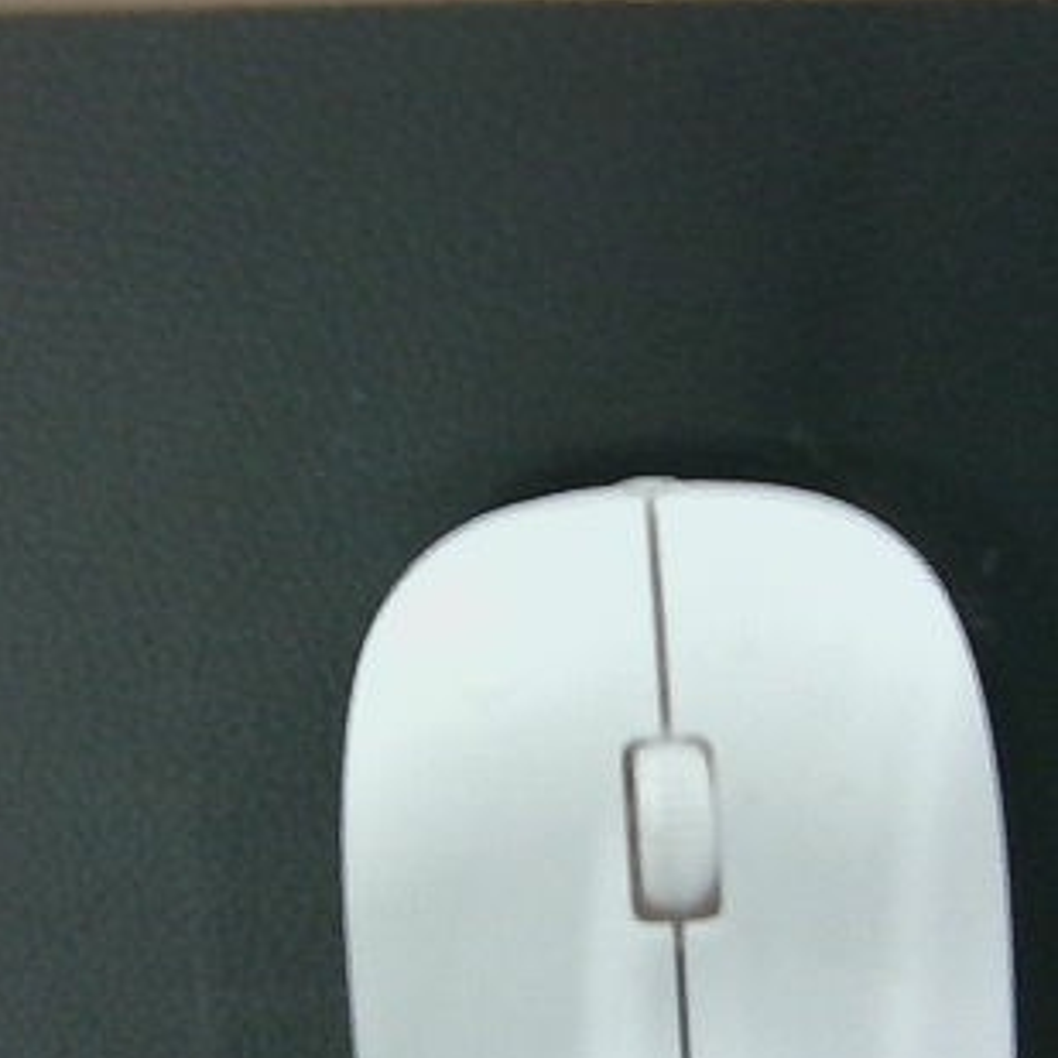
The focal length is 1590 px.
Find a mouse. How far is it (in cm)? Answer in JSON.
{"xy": [683, 919], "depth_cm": 13.7}
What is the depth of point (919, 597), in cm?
13.8
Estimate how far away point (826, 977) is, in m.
0.14
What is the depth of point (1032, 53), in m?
0.14
